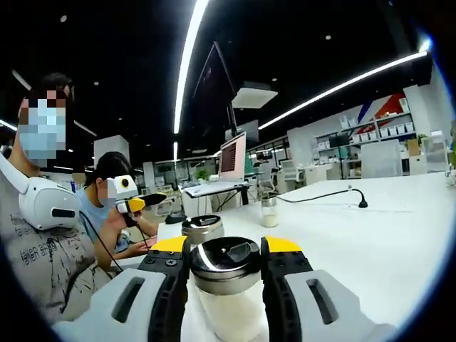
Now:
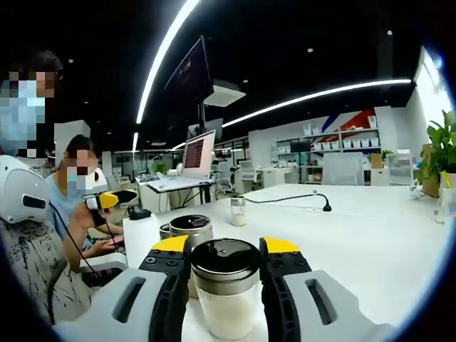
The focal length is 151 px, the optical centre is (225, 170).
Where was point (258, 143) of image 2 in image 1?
[298, 141]
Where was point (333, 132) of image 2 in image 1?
[368, 122]
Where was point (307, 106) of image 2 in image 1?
[340, 97]
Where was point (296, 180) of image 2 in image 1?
[337, 176]
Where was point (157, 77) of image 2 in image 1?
[187, 86]
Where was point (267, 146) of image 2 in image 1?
[307, 143]
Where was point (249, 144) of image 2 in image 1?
[289, 143]
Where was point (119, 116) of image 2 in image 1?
[156, 128]
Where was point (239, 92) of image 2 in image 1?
[271, 92]
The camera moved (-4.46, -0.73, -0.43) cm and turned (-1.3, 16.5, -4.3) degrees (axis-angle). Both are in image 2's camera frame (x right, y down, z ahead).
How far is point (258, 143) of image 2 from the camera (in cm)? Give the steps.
In image 1: (298, 141)
Lens distortion: too large to triangulate
Depth by eye: about 536.2 cm
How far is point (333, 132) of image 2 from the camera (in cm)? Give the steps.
In image 1: (368, 122)
Lens distortion: too large to triangulate
Depth by eye: about 401.8 cm
